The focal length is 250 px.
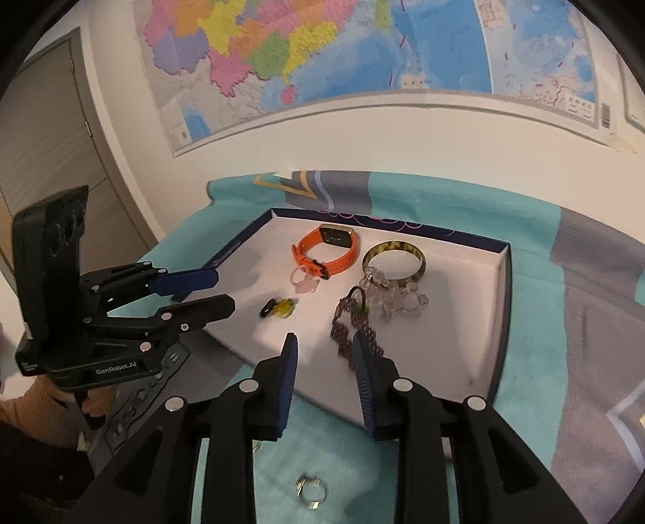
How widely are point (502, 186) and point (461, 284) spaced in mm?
145

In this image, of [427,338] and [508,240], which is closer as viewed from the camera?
[427,338]

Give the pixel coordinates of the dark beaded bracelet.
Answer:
(356, 321)

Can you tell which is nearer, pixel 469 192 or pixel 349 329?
pixel 349 329

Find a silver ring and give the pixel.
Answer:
(311, 490)

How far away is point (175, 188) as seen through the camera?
0.732m

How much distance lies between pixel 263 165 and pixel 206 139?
7.52 inches

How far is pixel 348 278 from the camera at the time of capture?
237mm

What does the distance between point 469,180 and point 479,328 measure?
183mm

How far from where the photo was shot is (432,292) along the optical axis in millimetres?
199

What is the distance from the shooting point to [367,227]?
262mm

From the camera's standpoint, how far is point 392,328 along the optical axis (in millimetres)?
186

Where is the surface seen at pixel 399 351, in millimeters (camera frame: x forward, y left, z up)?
(171, -56, -53)

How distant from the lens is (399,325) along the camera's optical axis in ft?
0.611

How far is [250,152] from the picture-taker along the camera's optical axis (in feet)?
1.381

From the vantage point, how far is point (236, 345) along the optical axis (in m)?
0.211

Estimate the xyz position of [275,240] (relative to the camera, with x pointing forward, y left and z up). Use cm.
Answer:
(31.6, 6.3, 5.0)

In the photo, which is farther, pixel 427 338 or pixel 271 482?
pixel 427 338

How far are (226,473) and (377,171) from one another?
34.6 centimetres
